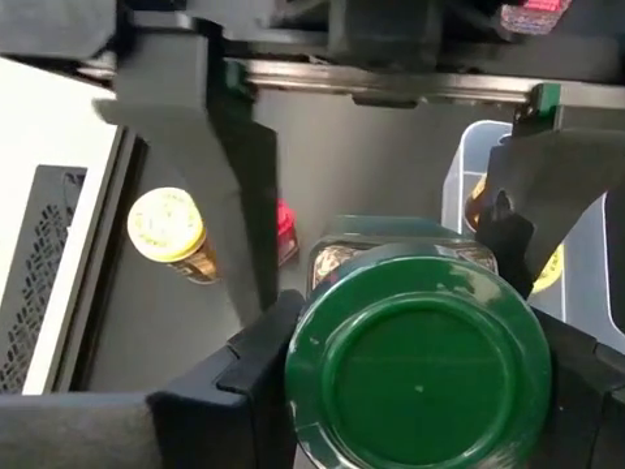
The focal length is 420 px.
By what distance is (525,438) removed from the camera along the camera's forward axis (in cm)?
6.5

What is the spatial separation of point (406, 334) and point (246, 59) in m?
0.080

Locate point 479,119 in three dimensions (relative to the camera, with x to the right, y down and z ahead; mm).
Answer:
(177, -122, 431)

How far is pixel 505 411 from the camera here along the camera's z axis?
0.064 m

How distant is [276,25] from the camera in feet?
0.337

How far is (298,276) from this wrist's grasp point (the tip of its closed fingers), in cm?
28.6

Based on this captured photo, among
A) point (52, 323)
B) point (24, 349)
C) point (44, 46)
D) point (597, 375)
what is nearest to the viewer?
point (597, 375)

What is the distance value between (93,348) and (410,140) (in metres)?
0.351

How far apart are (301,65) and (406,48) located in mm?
36

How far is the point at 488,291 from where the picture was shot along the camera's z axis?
2.52 inches

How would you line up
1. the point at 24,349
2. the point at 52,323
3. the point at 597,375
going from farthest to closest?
the point at 24,349 → the point at 52,323 → the point at 597,375

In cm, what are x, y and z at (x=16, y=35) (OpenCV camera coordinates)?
(-6.3, -4.3, 9.8)

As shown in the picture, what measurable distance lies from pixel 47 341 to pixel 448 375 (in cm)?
38.4

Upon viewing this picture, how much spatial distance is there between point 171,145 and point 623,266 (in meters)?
0.441

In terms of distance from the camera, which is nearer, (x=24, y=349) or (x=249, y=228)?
(x=249, y=228)

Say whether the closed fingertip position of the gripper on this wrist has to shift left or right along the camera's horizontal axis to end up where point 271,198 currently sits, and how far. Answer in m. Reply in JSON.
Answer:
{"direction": "left", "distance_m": 0.033}

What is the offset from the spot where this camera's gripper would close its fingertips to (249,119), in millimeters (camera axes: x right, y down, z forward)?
(-38, -52, 10)

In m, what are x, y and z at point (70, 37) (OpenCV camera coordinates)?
(-0.051, -0.042, 0.096)

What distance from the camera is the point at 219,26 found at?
3.99 inches

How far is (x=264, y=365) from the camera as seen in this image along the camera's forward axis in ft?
0.220

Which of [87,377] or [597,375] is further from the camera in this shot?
[87,377]

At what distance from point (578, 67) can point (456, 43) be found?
3.1cm

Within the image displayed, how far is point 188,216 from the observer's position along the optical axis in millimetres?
293

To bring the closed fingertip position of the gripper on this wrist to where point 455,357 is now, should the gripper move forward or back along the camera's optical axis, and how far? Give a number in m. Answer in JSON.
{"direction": "back", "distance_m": 0.043}

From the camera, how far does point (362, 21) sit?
0.082 m

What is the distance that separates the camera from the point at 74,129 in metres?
0.757

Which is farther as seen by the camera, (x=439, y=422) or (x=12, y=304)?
(x=12, y=304)
